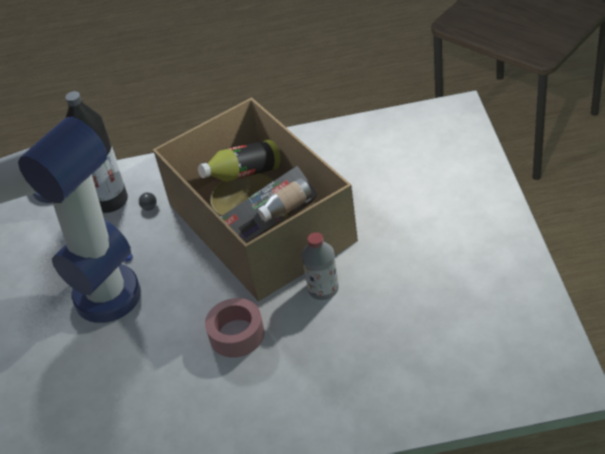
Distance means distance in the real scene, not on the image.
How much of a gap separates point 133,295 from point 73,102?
0.428 metres

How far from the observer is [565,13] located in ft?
10.420

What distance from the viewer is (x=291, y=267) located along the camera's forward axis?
211.4 cm

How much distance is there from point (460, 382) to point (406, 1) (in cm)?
251.6

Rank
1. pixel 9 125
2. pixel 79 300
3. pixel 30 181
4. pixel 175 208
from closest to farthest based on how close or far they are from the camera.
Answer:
pixel 30 181 < pixel 79 300 < pixel 175 208 < pixel 9 125

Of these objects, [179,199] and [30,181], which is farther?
[179,199]

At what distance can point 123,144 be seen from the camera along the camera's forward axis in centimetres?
371.1

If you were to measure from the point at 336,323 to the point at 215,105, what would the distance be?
1912mm

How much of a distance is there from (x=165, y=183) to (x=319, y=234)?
44.0cm

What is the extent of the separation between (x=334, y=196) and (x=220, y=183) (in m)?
0.345

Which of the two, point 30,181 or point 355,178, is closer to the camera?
point 30,181

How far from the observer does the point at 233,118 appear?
7.572 ft

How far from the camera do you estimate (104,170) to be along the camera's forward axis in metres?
2.268

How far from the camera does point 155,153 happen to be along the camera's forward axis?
7.298 feet

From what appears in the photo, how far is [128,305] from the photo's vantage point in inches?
83.32

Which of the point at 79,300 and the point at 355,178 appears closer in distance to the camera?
the point at 79,300

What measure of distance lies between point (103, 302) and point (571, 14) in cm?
182.7

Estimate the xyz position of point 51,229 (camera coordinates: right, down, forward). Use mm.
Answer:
(-576, 5, 2337)

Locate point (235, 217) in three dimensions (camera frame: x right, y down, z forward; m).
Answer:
(-0.139, -0.021, 2.125)

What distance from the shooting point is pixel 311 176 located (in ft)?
7.311

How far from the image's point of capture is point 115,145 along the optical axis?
3.713 metres

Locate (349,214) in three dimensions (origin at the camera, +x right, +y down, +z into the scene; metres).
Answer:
(0.098, -0.027, 2.128)

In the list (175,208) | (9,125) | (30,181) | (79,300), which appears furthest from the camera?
(9,125)
